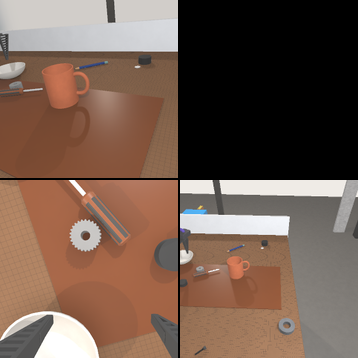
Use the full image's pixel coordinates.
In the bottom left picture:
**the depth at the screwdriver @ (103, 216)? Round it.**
20 centimeters.

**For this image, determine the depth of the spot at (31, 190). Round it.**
22 centimeters.

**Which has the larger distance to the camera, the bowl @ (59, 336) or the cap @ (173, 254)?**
The bowl.

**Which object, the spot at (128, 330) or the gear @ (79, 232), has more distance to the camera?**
The spot at (128, 330).

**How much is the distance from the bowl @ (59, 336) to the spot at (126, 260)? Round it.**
15 centimeters.

